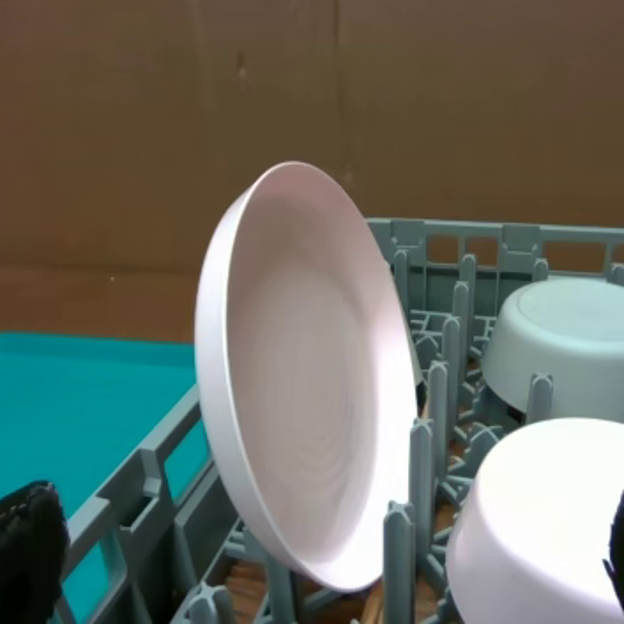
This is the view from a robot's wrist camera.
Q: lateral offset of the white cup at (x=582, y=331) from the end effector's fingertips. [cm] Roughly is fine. Roughly 14 cm right.
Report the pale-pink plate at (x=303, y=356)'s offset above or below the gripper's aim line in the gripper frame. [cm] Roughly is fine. Go 6 cm down.
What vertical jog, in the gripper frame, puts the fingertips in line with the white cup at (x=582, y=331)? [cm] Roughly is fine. You'd move 8 cm down.
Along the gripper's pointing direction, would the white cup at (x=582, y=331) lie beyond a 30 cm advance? No
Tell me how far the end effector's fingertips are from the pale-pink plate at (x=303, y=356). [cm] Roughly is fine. I'd put it at 18 cm.
